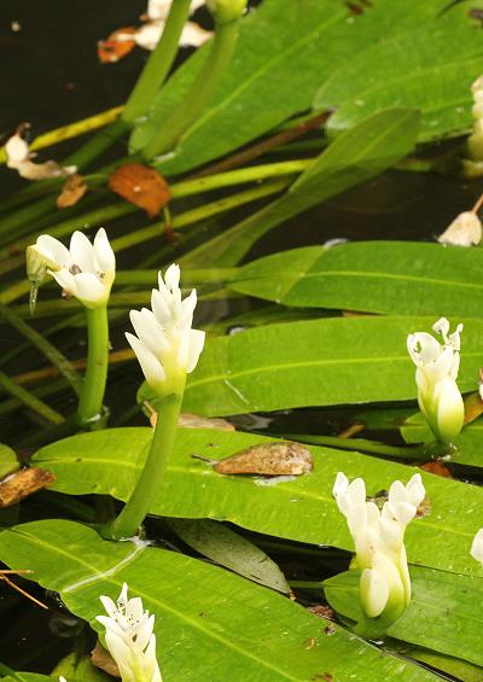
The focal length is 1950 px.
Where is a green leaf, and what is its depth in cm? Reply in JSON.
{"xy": [321, 181], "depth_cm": 92.6}
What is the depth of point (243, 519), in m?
0.716
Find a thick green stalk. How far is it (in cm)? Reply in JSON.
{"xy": [149, 472], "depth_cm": 68.2}
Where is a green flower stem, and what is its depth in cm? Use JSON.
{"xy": [367, 447], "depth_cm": 76.8}
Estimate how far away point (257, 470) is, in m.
0.733
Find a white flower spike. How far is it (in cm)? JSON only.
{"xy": [380, 543], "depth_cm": 63.7}
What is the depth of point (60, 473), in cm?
74.4
